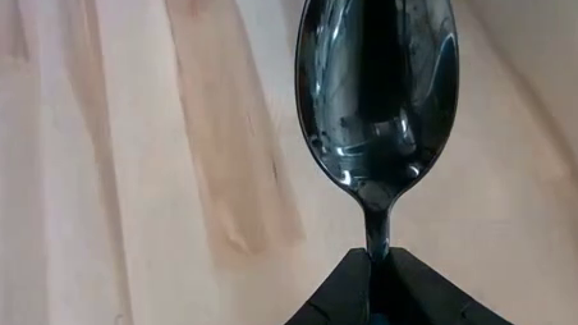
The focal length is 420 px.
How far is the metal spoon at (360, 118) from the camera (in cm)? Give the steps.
True size ≈ 3.9 cm
Endpoints: (299, 118), (453, 118)
Size in the image = 453 − 299 = 154 px
Depth = focal length × true size / size in the image = 420 × 3.9 / 154 = 10.6 cm
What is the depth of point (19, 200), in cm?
22.5
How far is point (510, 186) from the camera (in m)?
0.151
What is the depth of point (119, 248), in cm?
19.6
